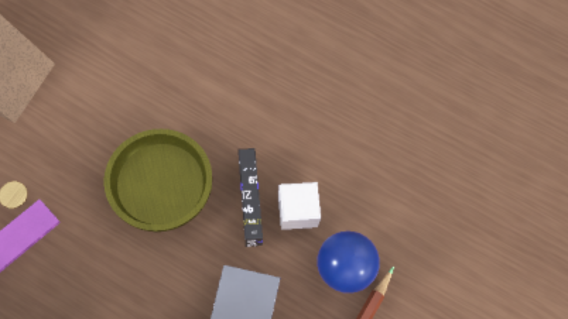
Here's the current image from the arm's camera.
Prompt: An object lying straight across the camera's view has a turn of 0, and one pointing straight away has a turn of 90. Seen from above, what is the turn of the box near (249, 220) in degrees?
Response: 85 deg

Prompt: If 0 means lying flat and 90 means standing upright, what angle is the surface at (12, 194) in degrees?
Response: 0 deg

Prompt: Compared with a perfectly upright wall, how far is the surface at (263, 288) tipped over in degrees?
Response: 90 deg

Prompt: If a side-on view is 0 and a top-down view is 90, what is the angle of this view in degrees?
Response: 69 deg

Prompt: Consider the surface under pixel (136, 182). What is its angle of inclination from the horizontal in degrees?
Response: 0 deg

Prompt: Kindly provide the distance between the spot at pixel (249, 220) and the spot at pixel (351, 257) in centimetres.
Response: 7 cm

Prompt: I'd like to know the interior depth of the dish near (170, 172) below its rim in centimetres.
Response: 1 cm

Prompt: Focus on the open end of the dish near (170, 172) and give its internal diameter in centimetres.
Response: 7 cm

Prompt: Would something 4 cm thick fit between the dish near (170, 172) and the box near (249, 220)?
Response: nope

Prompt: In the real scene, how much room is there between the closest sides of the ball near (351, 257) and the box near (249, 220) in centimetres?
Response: 4 cm

